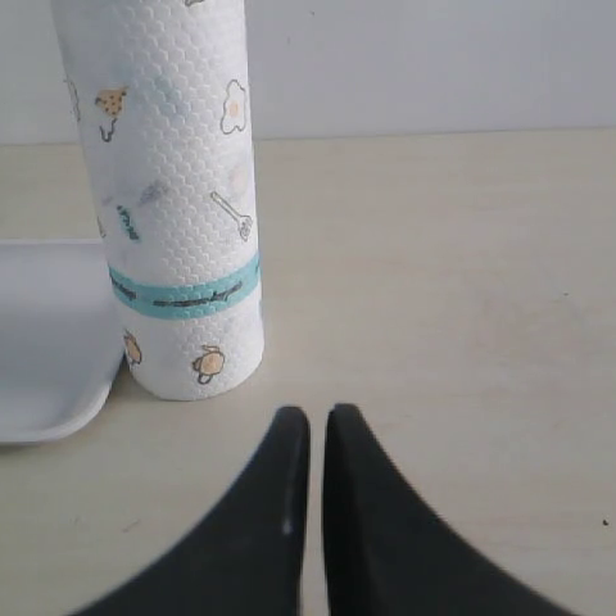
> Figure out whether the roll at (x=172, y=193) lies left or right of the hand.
The answer is left.
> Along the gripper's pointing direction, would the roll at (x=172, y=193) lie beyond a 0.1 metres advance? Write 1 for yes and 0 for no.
1
